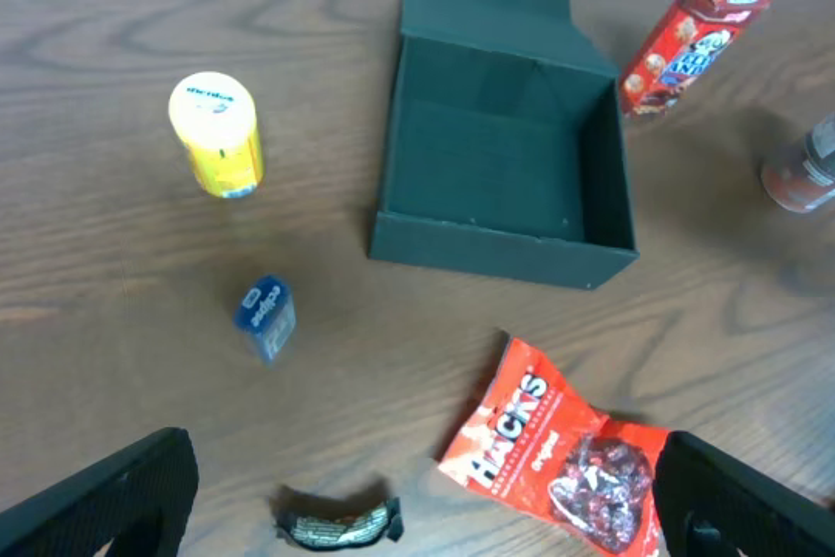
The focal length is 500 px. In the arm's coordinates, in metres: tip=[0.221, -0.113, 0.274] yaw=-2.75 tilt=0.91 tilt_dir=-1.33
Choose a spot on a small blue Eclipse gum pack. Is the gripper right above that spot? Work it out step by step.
Small blue Eclipse gum pack: pixel (265, 316)
Going straight down, the gripper lands at: (342, 495)
Offset right in the image ~ -0.058 m
Offset up in the image ~ 0.101 m
Image right, in the arm's axes = (cos(yaw), sin(yaw)) = (cos(-2.75), sin(-2.75)) = (-0.924, -0.382)
Image up, in the arm's axes = (-sin(yaw), cos(yaw)) = (0.382, -0.924)
Move = offset right * image right + offset up * image up = -0.058 * (-0.924, -0.382) + 0.101 * (0.382, -0.924) = (0.092, -0.071) m
New position = tip + move = (0.221, -0.113) + (0.092, -0.071) = (0.313, -0.184) m
Length of the move = sqrt(0.092**2 + (-0.071)**2) = 0.116 m
Lined up (within 0.02 m)? 0.116 >= 0.02, so no
